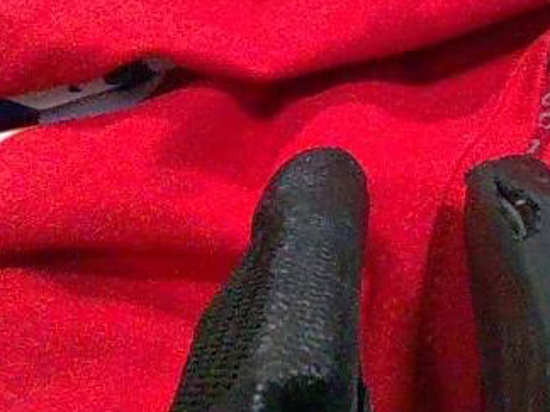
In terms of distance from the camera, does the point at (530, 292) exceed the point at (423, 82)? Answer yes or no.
No.
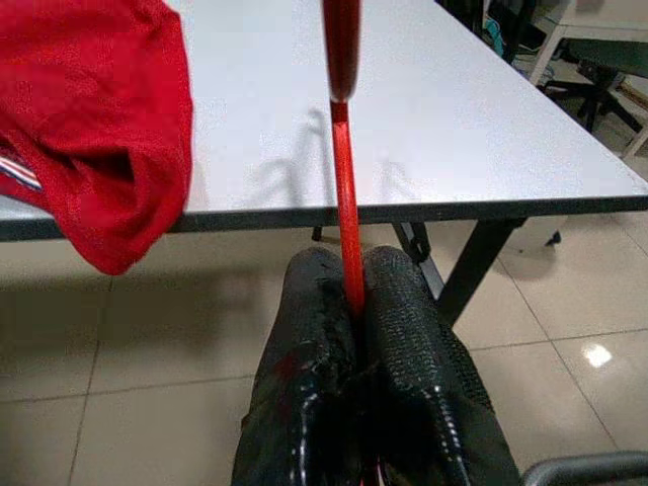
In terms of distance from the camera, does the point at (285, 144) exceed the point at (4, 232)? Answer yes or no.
Yes.
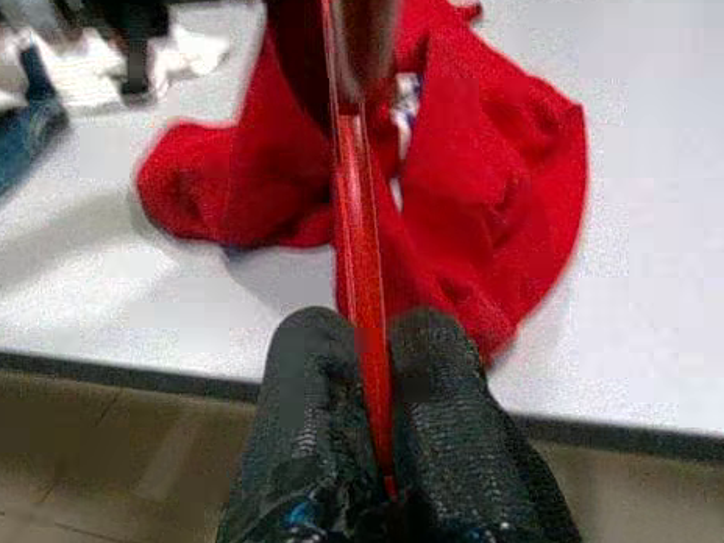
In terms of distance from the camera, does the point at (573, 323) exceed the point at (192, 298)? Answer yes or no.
No.
